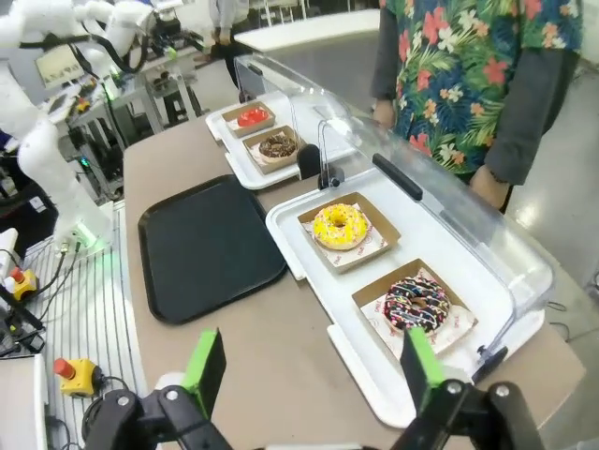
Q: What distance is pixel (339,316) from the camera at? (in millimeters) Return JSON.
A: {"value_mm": 483}
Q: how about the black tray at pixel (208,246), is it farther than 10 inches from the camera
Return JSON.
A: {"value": true}
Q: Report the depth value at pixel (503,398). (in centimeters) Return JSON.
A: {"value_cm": 7.9}
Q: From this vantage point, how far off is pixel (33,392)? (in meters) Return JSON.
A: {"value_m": 0.526}
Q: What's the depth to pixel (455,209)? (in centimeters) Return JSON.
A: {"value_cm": 35.7}
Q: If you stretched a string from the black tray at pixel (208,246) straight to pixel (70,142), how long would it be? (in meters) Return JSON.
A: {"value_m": 2.133}
